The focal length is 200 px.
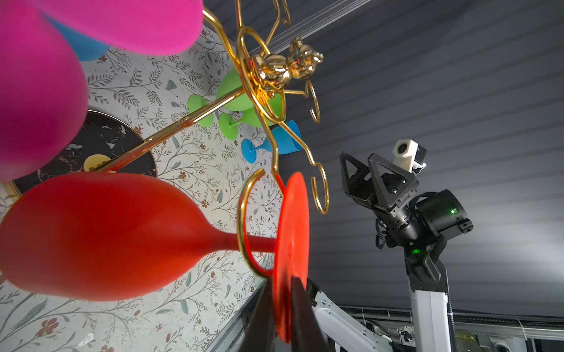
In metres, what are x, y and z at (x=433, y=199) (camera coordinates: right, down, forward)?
(0.274, 0.040, 0.357)

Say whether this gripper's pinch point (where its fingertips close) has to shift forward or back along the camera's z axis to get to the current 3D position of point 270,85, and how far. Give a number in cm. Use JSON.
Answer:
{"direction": "forward", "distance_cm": 5.8}

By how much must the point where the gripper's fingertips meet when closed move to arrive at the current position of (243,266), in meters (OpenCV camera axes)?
(-0.100, 0.169, 0.416)

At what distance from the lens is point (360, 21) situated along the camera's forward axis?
656mm

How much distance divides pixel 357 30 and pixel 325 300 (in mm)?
779

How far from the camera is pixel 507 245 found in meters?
0.563

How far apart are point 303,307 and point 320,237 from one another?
0.766 meters

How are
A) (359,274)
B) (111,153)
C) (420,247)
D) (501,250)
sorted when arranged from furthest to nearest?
(359,274) > (501,250) > (420,247) > (111,153)

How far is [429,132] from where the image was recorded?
609 mm

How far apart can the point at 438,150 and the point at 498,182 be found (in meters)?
0.166

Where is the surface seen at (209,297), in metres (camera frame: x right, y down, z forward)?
(-0.150, 0.235, 0.405)

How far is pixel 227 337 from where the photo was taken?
425mm

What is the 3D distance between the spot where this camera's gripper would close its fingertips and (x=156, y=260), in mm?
66

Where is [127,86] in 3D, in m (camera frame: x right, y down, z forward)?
(-0.267, -0.145, 0.342)

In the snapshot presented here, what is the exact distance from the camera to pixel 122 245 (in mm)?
96

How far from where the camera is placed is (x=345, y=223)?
29.59 inches

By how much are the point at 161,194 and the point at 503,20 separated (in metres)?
0.861

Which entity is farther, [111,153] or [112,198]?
[111,153]

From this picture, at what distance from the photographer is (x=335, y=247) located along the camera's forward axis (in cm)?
78.1

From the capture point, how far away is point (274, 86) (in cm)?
15.4

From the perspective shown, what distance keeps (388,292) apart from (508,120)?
61.4 cm

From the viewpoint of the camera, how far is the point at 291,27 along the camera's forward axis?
0.726 metres

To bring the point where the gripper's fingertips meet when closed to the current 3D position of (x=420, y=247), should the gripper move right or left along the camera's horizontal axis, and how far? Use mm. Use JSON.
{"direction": "right", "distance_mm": 254}

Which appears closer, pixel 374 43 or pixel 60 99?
pixel 60 99

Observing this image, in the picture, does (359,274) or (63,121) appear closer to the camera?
(63,121)

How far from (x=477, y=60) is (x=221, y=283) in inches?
34.01

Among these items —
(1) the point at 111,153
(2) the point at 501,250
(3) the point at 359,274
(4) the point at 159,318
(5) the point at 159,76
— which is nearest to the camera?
(1) the point at 111,153
